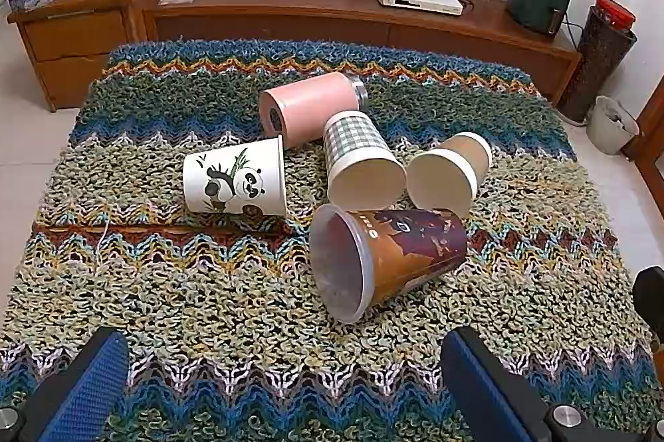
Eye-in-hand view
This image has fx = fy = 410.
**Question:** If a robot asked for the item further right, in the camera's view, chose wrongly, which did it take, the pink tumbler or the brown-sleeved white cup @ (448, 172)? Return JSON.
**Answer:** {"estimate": "the pink tumbler"}

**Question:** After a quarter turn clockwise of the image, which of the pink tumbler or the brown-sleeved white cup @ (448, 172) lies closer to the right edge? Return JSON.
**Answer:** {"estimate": "the pink tumbler"}

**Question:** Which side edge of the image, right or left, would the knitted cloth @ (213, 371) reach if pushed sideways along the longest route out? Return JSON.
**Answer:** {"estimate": "right"}

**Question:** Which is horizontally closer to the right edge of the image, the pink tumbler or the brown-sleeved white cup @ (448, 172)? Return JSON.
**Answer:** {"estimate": "the brown-sleeved white cup"}

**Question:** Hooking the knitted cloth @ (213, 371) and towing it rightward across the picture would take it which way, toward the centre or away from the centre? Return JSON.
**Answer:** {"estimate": "toward the centre"}

